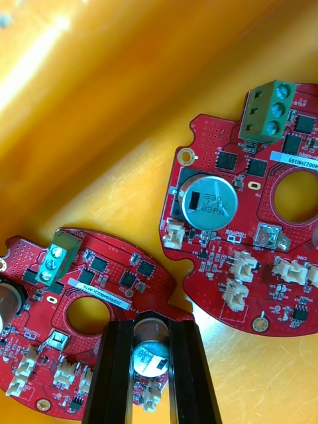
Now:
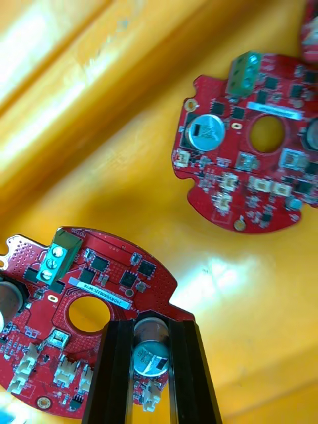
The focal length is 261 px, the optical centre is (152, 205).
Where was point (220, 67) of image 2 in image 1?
[228, 103]
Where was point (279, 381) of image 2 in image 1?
out of view
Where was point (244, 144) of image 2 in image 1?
[266, 211]
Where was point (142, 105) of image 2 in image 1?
[116, 154]
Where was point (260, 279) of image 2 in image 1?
[288, 382]
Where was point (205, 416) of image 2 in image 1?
on the gripper
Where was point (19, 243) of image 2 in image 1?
moved
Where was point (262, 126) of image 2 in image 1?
[292, 184]
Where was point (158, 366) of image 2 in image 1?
moved
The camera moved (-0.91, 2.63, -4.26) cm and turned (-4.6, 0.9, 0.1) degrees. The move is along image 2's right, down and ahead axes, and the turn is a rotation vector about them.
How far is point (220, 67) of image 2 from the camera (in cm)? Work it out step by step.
Same point in image 1: (228, 103)
Lens distortion: small
With the camera's turn undone = (228, 103) rotated by (4.6, -0.9, -0.1) degrees = (226, 78)
Shift in y = 78 - 67 = 11 px
Pixels from centre = 78 - 205 = -127 px
Depth = (focal length × move down - pixels from centre × move ahead) / shift = (261 × 2.63 - (-127) × (-4.26)) / 11 = (686.43 - 541.02) / 11 = 145.41 / 11 = 13.2 cm
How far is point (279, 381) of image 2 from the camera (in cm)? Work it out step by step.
Same point in image 1: out of view, so can't triangulate
Estimated depth ≈ 21.9 cm
